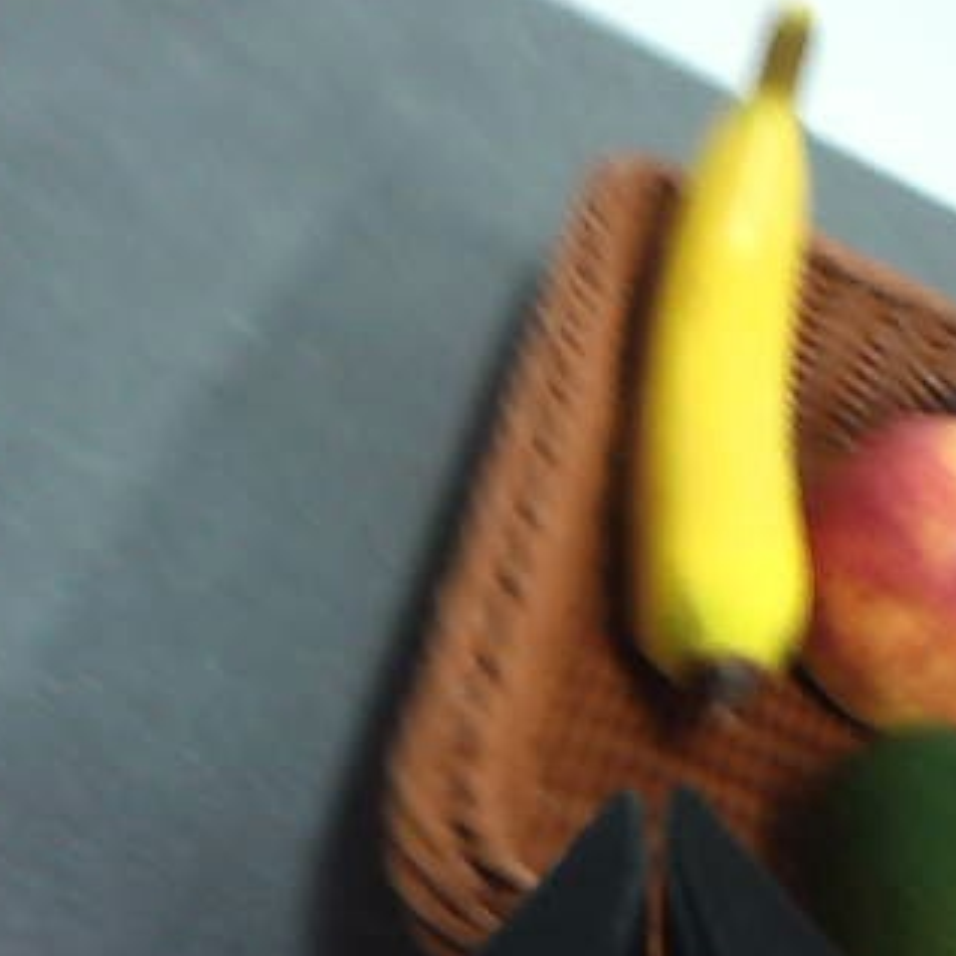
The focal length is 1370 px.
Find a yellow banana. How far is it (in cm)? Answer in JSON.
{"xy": [725, 583], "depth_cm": 27.9}
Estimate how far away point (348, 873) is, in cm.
24.3
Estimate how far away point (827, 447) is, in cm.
41.7
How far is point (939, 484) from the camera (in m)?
0.31
